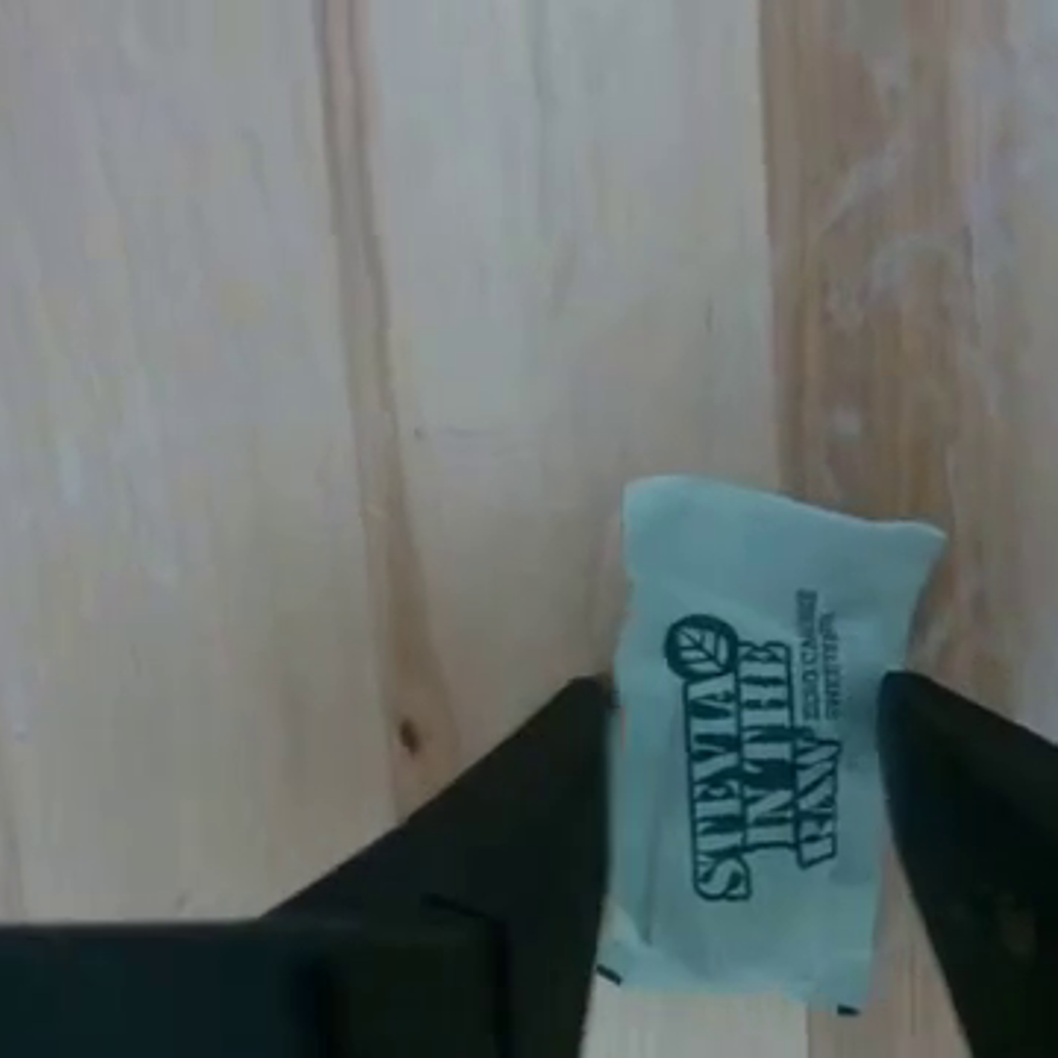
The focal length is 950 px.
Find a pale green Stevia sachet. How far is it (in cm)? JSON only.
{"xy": [768, 747], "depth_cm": 10.3}
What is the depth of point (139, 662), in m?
0.108
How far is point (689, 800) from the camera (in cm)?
10.3
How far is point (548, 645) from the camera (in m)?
0.109
